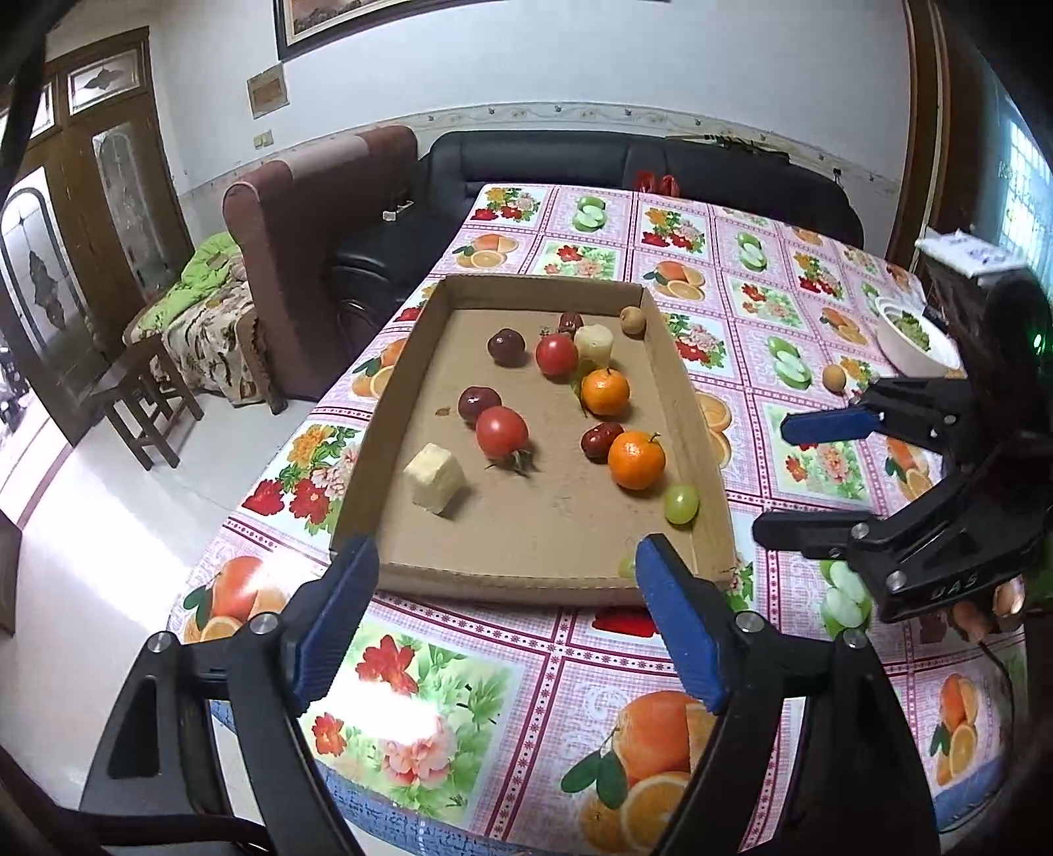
How distant is the tomato at pixel (557, 355) from the cardboard tray at pixel (550, 536), in cm? Round it.
=> 14 cm.
What distance is the orange at pixel (634, 459) from the camera at, in cm? Round it.
=> 23 cm.
How wide does the hand have to open to take the tomato at pixel (557, 355), in cm? Round it.
=> 3 cm.
Is it the cardboard tray at pixel (550, 536) or the tomato at pixel (557, 355) that's farther from the camera?
=> The tomato.
